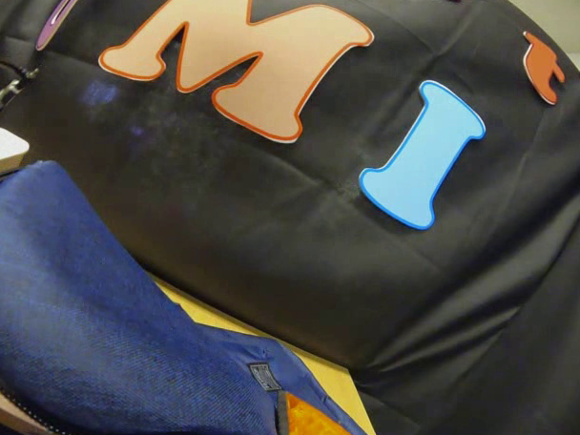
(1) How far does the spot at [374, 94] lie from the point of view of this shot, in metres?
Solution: 0.479 m
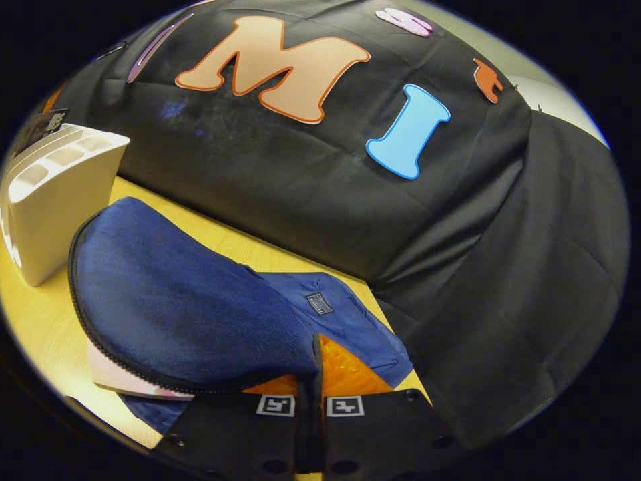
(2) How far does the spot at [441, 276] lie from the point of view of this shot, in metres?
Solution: 0.671 m
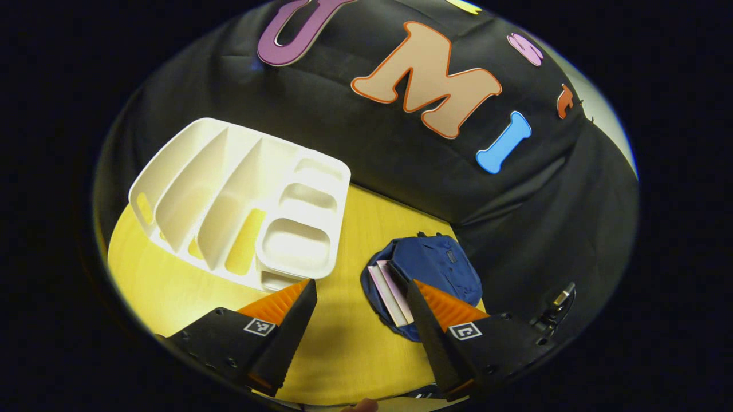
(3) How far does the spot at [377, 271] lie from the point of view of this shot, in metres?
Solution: 0.366 m
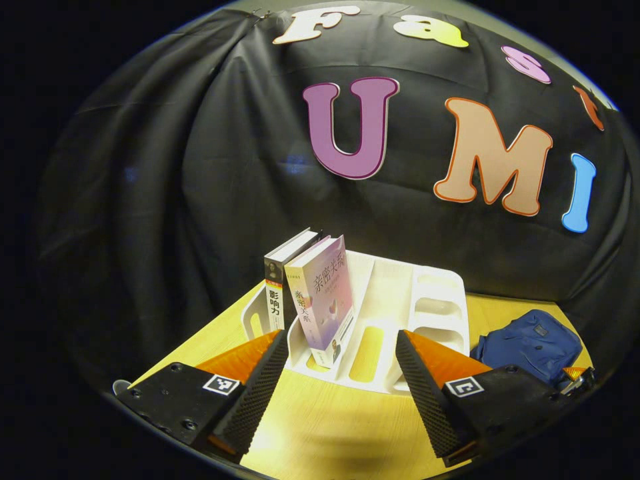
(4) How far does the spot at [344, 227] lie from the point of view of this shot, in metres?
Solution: 0.620 m
